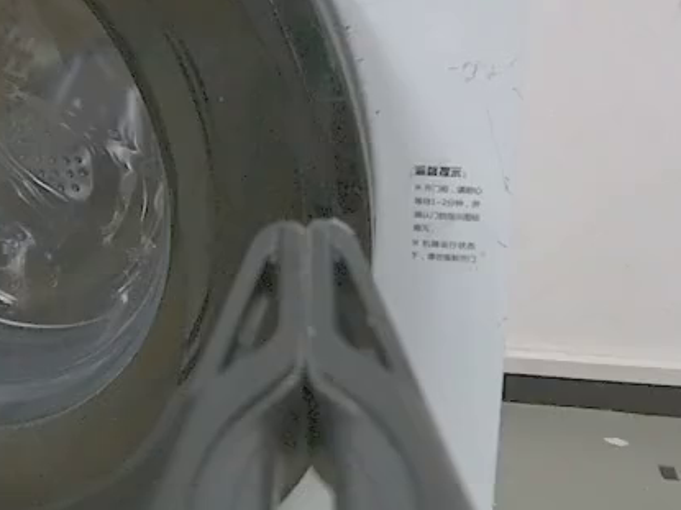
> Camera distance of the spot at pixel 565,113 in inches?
33.2 inches
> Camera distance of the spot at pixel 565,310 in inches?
37.0 inches
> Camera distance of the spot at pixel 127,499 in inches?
16.7 inches
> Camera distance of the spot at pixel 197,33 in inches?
12.1 inches
